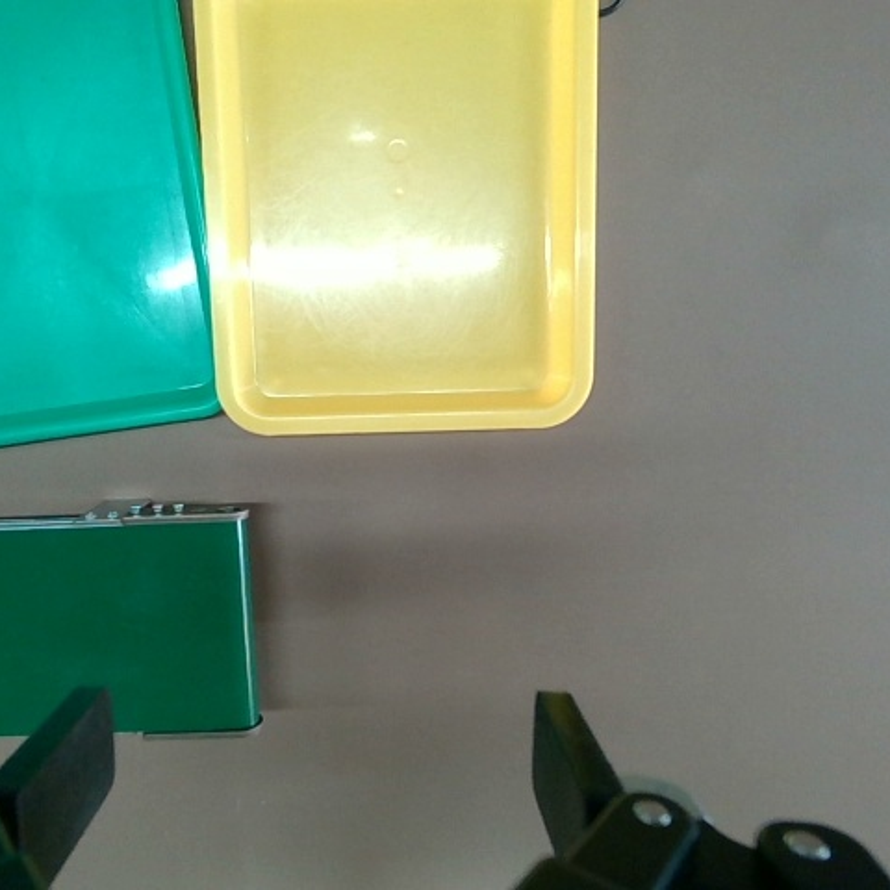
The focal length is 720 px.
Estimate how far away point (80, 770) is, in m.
0.134
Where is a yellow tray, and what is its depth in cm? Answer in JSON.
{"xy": [401, 147], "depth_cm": 50.3}
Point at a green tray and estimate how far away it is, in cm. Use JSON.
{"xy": [10, 139], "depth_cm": 50.3}
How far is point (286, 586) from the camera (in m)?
0.554
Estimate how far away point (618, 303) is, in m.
0.521
